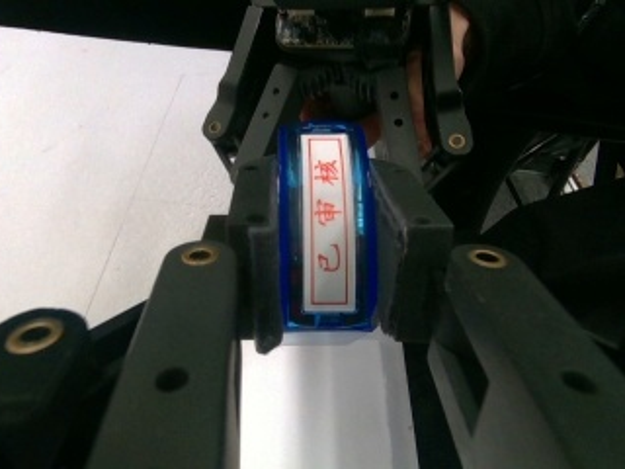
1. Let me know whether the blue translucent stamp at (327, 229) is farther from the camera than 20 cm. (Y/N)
N
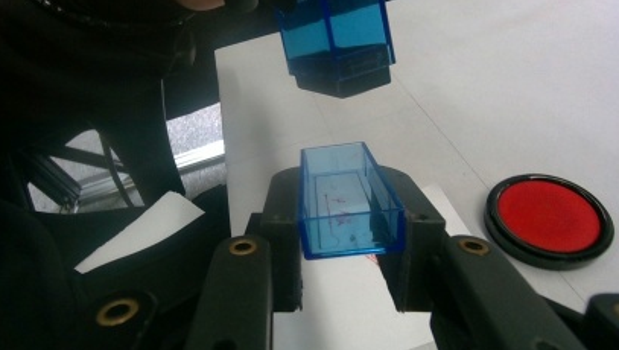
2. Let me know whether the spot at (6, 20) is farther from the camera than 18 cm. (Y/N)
Y
